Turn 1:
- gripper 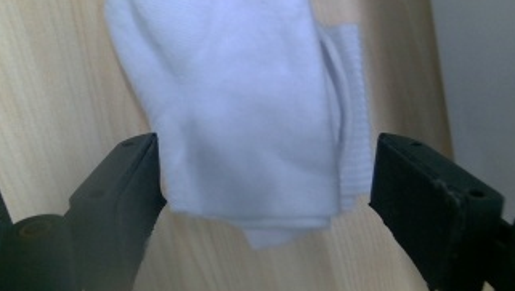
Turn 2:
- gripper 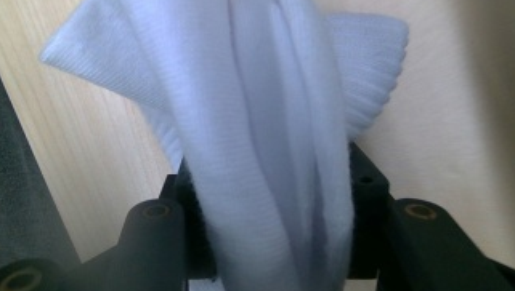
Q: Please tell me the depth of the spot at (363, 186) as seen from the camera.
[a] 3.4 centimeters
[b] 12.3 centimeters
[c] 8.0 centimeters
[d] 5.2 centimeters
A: [c] 8.0 centimeters
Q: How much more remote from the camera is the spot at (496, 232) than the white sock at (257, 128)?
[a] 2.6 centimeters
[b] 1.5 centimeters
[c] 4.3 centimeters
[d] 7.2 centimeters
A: [c] 4.3 centimeters
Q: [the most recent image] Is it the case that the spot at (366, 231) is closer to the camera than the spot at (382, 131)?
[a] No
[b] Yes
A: [b] Yes
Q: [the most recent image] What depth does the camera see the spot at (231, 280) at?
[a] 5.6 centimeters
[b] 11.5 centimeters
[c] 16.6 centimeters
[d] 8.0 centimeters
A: [d] 8.0 centimeters
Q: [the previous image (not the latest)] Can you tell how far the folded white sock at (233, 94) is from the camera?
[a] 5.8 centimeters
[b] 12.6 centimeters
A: [b] 12.6 centimeters
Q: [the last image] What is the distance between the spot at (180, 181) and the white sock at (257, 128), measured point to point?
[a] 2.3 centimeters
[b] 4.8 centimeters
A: [a] 2.3 centimeters
